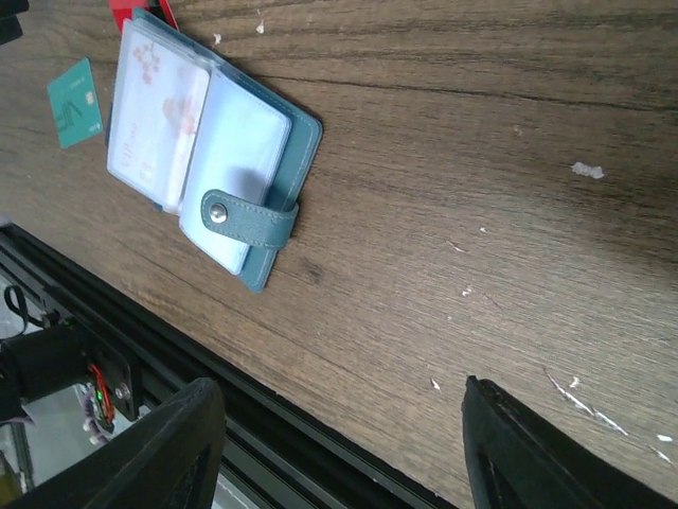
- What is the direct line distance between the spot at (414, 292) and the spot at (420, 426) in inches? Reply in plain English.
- It's about 2.6 inches.
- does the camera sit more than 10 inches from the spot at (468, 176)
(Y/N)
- N
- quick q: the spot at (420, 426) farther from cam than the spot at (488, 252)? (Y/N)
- Y
